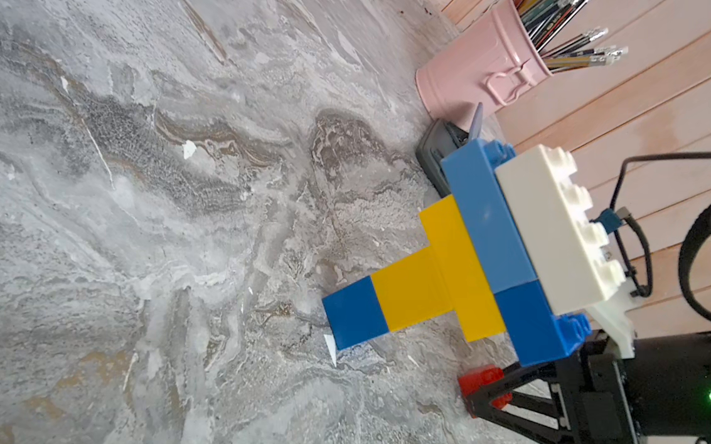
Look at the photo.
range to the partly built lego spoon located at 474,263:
0.192 m
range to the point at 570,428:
0.276 m
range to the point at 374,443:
0.235 m
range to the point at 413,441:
0.262 m
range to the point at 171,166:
0.208 m
